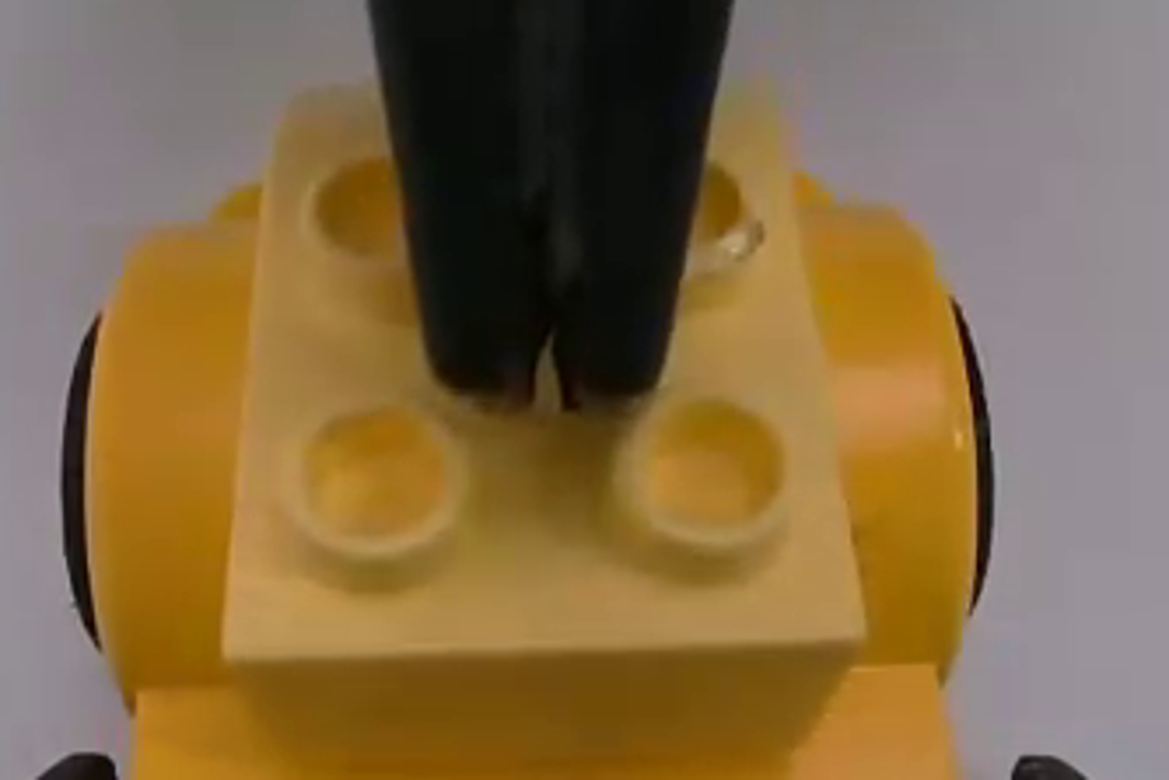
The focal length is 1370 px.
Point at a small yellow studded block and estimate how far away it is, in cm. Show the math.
Position in the image: (463, 585)
Opposite edges: (244, 426), (836, 432)
Span in pixels = √((836 - 244)² + (432 - 426)²) = 592 px
True span ≈ 3.1 cm
Distance = focal length × true span / span in pixels = 1370 × 3.1 / 592 = 7.2 cm
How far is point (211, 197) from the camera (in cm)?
12.7
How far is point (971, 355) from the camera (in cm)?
9.3
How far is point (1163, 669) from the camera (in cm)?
10.7
